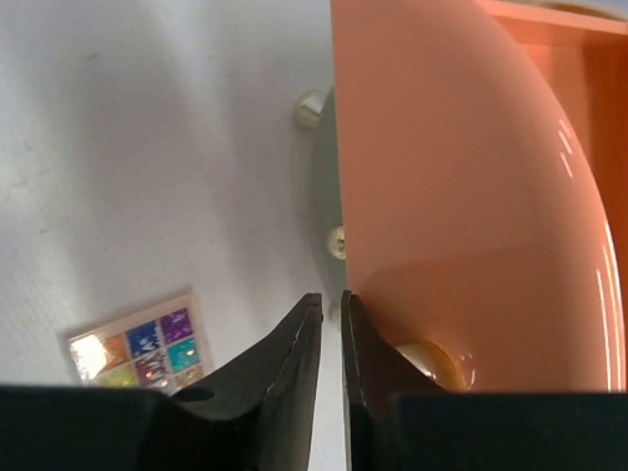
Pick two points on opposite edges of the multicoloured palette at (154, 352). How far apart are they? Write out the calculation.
Actual size ≈ 6.8 cm
Endpoints: (83, 379), (202, 335)
Size in the image = sqrt((202 - 83)^2 + (379 - 335)^2) = 127 px
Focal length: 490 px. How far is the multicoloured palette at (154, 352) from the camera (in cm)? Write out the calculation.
Depth = focal length * actual size / size in the image = 490 * 6.8 / 127 = 26.2 cm
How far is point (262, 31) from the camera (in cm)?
30.4
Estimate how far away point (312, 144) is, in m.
0.341
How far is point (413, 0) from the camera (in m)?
0.105
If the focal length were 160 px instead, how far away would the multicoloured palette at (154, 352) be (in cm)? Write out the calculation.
Depth = focal length * actual size / size in the image = 160 * 6.8 / 127 = 8.6 cm
